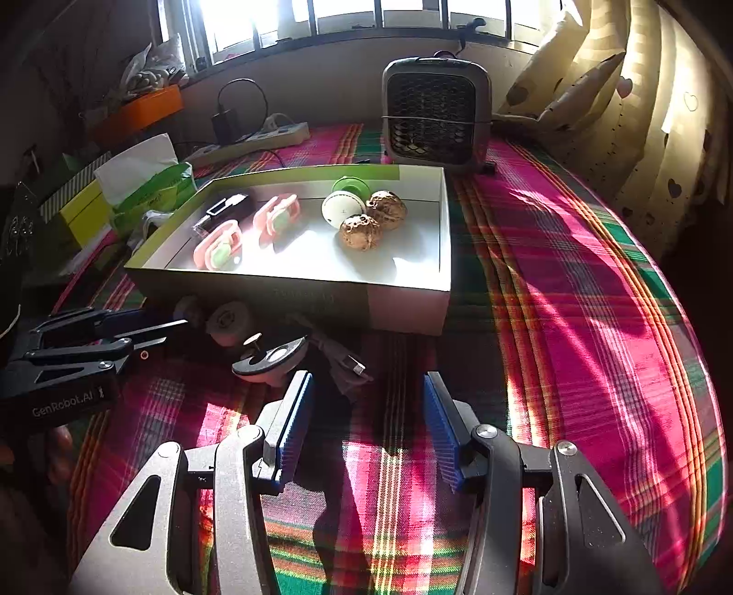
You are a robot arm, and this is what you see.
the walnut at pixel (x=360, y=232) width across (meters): 0.03
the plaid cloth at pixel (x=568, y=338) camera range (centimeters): 14
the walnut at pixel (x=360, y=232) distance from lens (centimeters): 18
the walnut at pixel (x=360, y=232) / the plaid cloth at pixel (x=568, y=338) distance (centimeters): 15
